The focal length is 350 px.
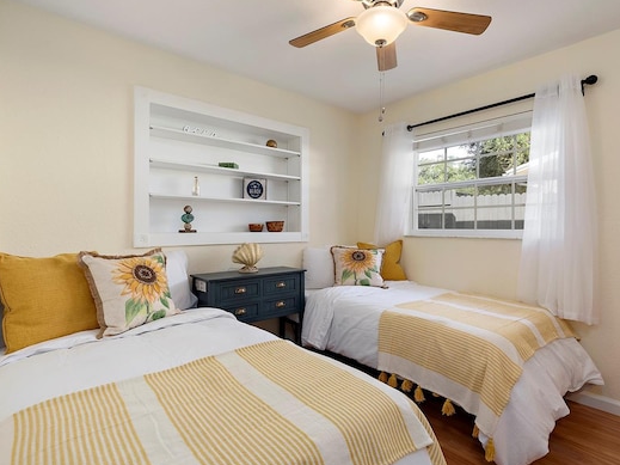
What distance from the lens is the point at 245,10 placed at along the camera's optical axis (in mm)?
2105

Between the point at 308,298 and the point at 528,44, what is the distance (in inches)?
100

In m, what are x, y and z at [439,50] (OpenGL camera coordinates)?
(0.95, 1.34, -2.49)

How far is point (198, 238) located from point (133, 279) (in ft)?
2.90

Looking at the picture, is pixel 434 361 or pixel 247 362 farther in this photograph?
pixel 434 361

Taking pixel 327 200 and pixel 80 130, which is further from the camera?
pixel 327 200

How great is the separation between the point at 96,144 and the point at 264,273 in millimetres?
1459

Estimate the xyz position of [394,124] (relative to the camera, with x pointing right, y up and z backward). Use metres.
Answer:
(0.88, 1.10, -3.50)

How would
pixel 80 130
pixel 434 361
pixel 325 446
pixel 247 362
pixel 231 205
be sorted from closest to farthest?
pixel 325 446 → pixel 247 362 → pixel 434 361 → pixel 80 130 → pixel 231 205

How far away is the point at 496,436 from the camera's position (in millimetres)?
1654

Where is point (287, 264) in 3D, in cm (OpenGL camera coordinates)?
(-21, -31, -343)

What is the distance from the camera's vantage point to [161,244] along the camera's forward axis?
2.69m

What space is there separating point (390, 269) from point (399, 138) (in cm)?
133

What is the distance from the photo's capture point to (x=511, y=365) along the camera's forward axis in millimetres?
1720

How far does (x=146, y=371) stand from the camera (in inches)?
57.0

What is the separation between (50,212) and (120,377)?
1.41 m

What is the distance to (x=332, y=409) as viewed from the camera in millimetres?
1093

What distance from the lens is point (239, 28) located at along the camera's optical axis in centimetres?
231

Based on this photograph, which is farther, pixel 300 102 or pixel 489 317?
pixel 300 102

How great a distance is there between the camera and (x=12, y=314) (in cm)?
177

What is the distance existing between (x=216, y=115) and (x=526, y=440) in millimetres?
2985

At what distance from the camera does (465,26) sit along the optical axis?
5.65 feet

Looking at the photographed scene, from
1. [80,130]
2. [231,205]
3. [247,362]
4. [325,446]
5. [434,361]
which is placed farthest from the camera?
[231,205]
